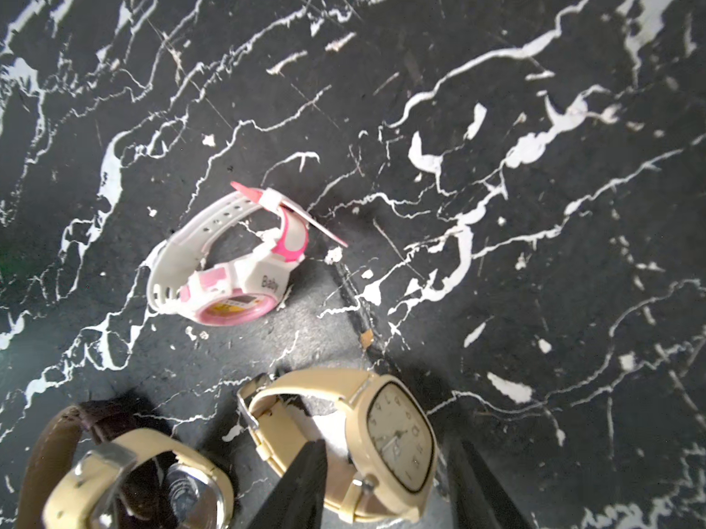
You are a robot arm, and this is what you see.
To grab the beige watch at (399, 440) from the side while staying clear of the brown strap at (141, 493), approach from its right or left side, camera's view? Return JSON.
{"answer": "right"}
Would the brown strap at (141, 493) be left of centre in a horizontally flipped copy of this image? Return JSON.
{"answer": "no"}
